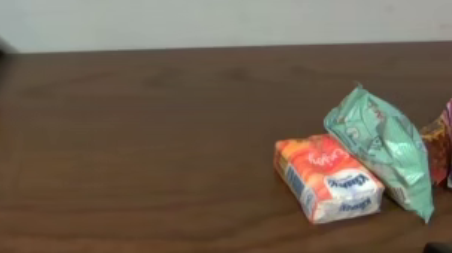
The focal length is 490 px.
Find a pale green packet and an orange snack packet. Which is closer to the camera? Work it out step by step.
Pale green packet: pixel (366, 122), depth ≈ 37.5 cm
Orange snack packet: pixel (336, 188), depth ≈ 34.0 cm
Comparison: 34.0 < 37.5
Closer to the camera: orange snack packet
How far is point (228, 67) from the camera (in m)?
0.571
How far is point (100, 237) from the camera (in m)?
0.340
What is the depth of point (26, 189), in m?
0.385
